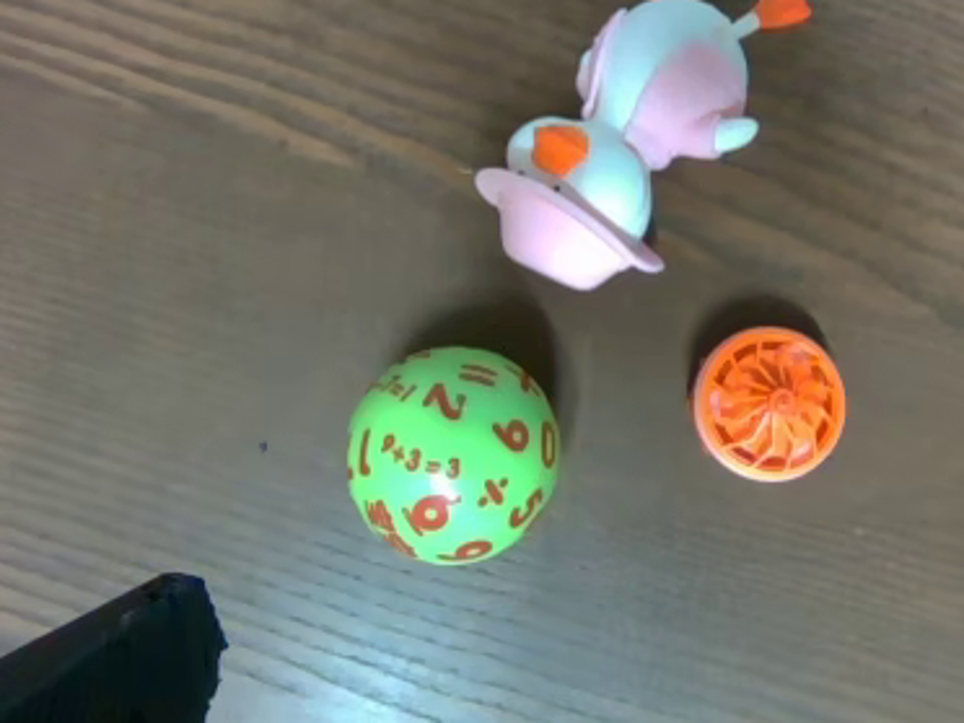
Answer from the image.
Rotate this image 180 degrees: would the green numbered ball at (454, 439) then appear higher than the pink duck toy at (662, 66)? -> yes
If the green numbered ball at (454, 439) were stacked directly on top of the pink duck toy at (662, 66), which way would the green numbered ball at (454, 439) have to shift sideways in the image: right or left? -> right
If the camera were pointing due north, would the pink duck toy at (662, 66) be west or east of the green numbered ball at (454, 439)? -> east
